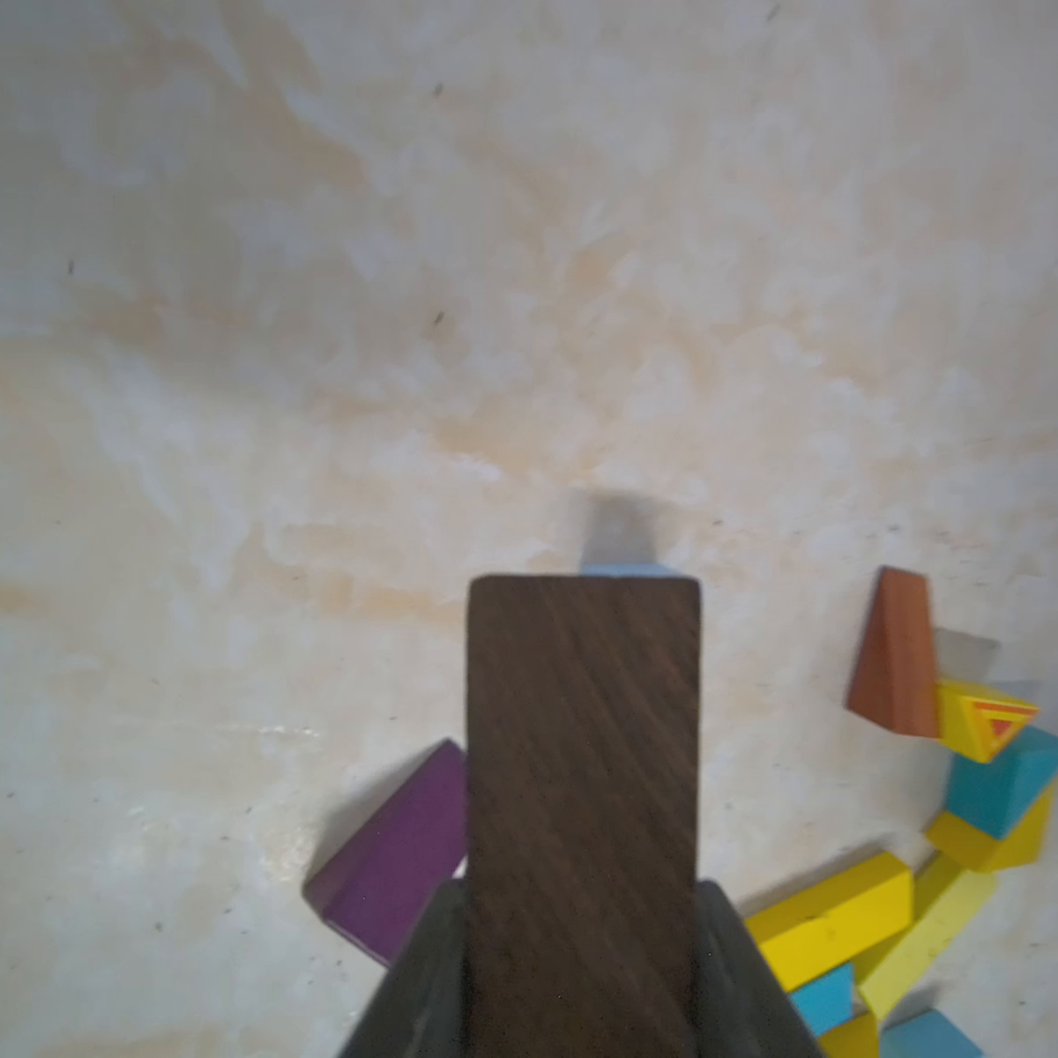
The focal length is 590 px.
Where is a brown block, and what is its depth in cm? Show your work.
Location: (583, 648)
Edges: (467, 816), (695, 819)
Size in the image = sqrt((695 - 467)^2 + (819 - 816)^2) = 228 px
True size ≈ 2.9 cm
Depth = focal length * true size / size in the image = 590 * 2.9 / 228 = 7.5 cm
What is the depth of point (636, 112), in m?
0.181
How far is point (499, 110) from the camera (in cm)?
16.8
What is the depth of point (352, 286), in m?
0.162
